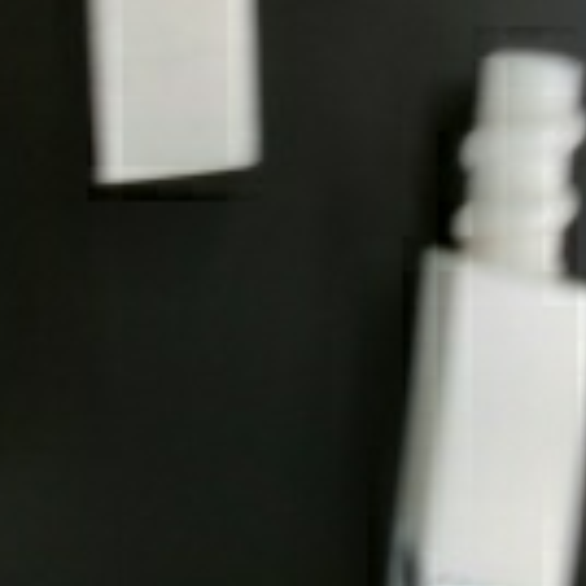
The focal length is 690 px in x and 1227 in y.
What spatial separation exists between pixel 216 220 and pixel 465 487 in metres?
0.069

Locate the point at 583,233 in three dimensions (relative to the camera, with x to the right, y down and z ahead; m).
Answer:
(0.073, -0.008, 0.174)

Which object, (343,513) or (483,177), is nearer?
(483,177)

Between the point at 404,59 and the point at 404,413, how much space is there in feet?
0.163

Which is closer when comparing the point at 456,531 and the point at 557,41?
the point at 456,531

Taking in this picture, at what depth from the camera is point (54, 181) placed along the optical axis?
16.8cm

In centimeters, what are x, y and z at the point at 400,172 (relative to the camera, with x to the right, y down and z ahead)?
(2.7, -1.7, 17.1)

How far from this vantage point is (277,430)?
0.570 feet

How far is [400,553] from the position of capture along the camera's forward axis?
0.169m

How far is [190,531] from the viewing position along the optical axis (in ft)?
0.571

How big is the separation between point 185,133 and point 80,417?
5.8 centimetres

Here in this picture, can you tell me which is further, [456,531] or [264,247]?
[264,247]

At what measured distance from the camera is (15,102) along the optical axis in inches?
6.55

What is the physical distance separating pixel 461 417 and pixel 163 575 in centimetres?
7.9

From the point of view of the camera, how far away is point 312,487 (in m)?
0.175

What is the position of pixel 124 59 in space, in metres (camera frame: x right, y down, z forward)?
(-0.033, -0.026, 0.137)

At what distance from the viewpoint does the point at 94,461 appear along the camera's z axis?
172 mm

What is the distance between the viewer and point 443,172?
172mm

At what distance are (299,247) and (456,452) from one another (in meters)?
0.049

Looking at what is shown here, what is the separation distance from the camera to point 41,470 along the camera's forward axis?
0.172 m

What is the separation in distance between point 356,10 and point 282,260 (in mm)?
39
